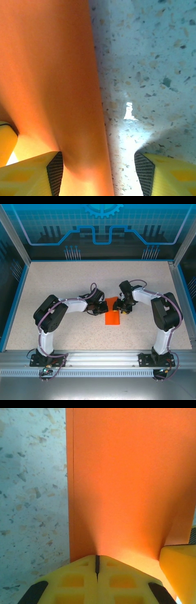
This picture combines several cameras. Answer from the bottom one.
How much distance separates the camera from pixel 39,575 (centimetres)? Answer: about 7.6 centimetres
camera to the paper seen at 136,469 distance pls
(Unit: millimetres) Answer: about 91 millimetres
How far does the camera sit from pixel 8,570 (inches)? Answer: about 2.6 inches
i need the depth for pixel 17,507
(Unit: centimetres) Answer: about 6.3 centimetres
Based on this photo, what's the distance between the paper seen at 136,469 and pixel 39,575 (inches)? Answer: about 3.0 inches
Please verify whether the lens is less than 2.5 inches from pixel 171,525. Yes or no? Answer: no
